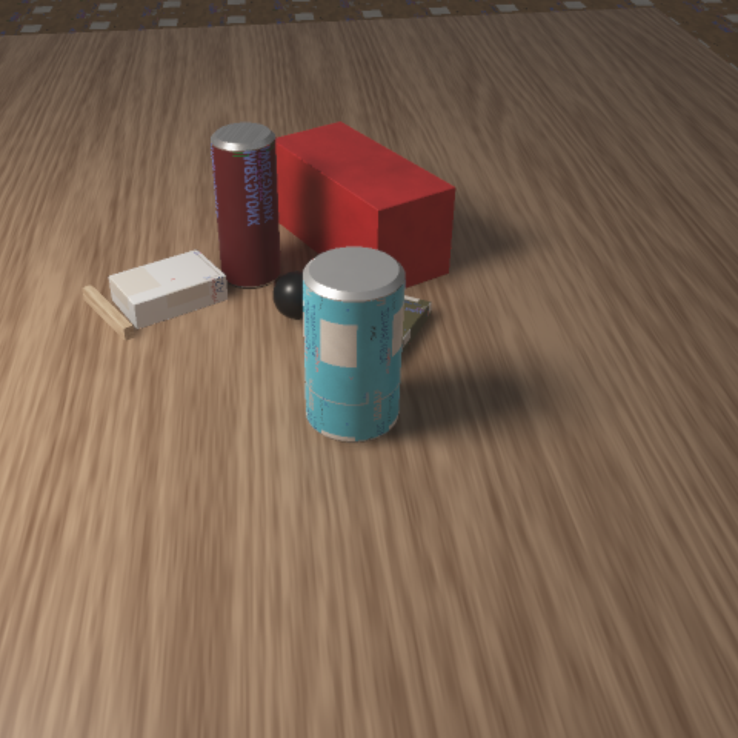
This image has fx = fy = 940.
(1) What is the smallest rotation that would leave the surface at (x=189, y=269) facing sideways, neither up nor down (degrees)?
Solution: 90
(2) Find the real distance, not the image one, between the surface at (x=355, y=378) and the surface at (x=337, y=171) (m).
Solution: 0.27
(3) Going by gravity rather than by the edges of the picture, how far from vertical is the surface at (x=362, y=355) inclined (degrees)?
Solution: 0
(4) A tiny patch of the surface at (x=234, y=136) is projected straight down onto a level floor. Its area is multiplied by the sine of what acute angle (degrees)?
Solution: 89
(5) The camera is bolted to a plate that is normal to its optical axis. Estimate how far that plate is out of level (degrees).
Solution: 54
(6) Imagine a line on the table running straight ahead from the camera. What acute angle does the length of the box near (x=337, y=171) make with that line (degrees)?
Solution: 35
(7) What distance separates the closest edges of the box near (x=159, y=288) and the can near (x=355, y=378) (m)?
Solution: 0.16
